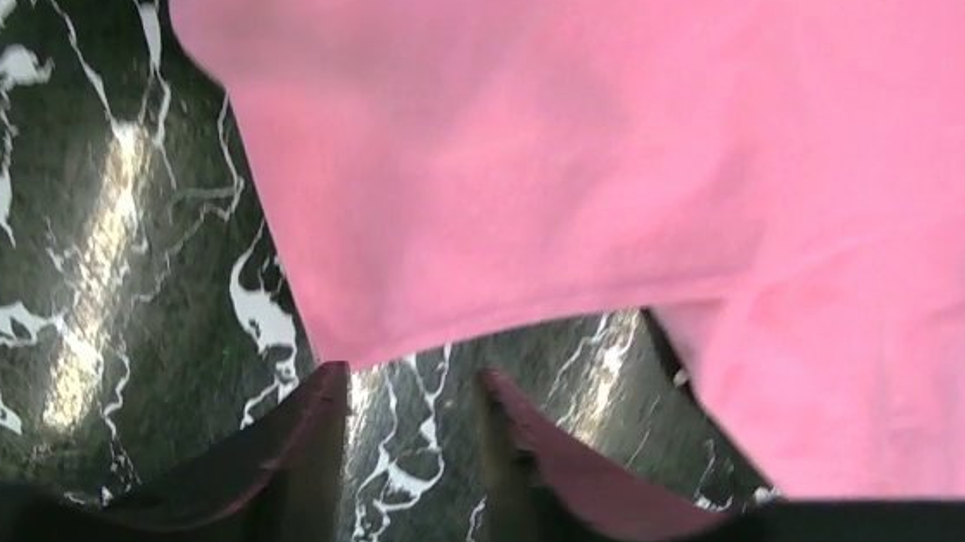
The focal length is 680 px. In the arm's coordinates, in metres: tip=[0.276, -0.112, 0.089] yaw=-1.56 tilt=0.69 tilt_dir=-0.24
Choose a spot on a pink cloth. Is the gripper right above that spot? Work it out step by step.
Pink cloth: at (529, 97)
Where the gripper would land: (368, 315)
Gap right in the picture ≈ 0.047 m
Gap up in the picture ≈ 0.067 m
Picture right, in the arm's axes = (cos(yaw), sin(yaw)) = (cos(-1.56), sin(-1.56)) = (0.011, -1.000)
Picture up, in the arm's axes = (-sin(yaw), cos(yaw)) = (1.000, 0.011)
Move = gap right * picture right + gap up * picture up = 0.047 * (0.011, -1.000) + 0.067 * (1.000, 0.011) = (0.068, -0.046) m
Target = tip + move = (0.276, -0.112) + (0.068, -0.046) = (0.344, -0.158) m
Length of the move = sqrt(0.068^2 + (-0.046)^2) = 0.082 m
Lined up (within 0.02 m)? 0.082 >= 0.02, so no
